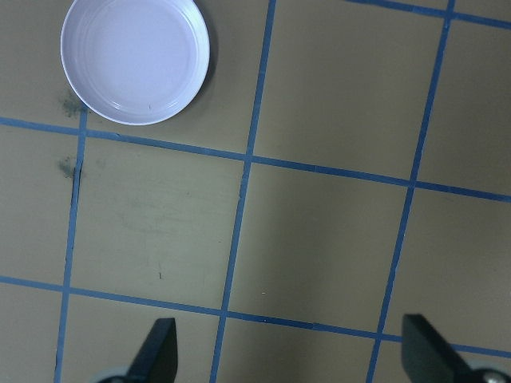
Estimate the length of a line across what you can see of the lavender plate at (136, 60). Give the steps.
True size ≈ 19.5 cm
Opposite edges: (61, 62), (208, 62)
Size in the image = 208 - 61 = 147 px
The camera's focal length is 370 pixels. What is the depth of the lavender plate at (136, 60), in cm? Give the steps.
Distance from the camera = focal length × true size / size in the image = 370 × 19.5 / 147 = 49.1 cm
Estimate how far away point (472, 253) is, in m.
0.551
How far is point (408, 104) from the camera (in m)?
0.524
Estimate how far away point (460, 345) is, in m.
0.569
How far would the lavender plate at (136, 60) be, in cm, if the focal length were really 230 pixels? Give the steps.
Distance from the camera = focal length × true size / size in the image = 230 × 19.5 / 147 = 30.5 cm
